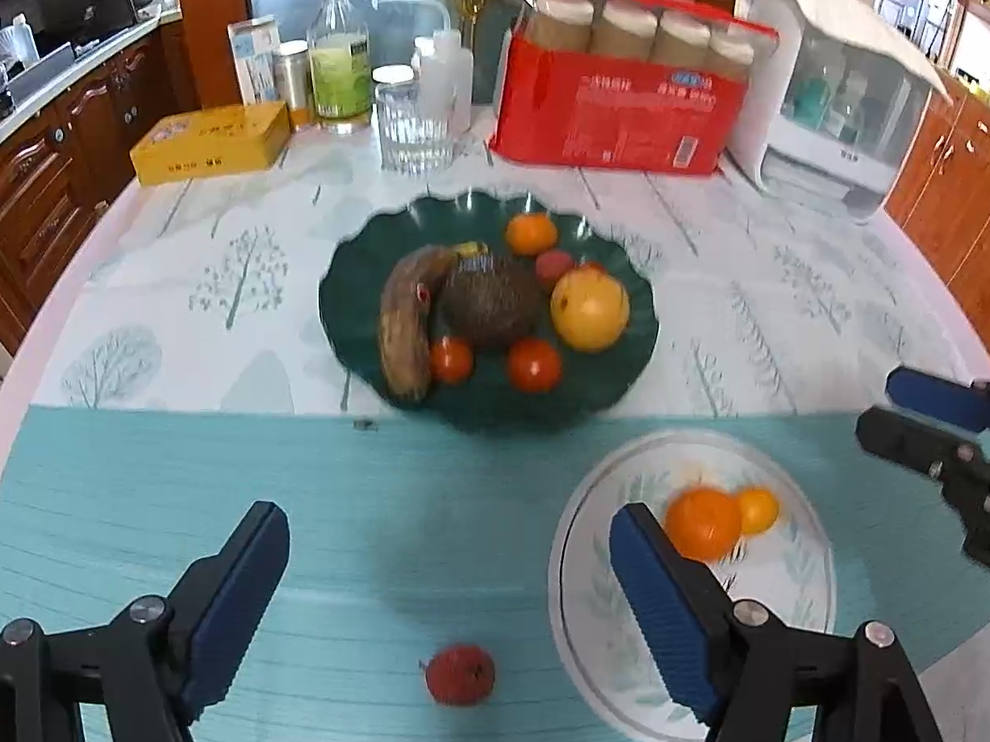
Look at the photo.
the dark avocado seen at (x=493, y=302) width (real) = 6.1 cm
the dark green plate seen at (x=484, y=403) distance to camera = 30.8 cm
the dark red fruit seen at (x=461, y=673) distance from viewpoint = 19.6 cm
